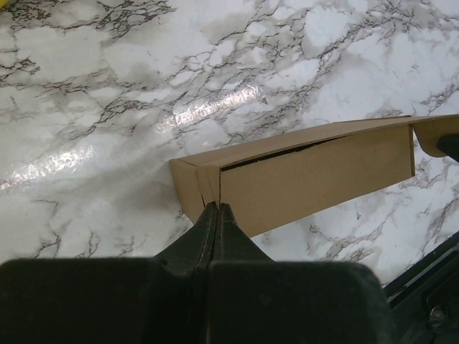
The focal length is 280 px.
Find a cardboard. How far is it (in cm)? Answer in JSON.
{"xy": [280, 179], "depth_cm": 17.6}
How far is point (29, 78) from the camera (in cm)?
20.8
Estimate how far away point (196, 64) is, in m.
0.26
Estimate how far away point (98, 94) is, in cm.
22.7
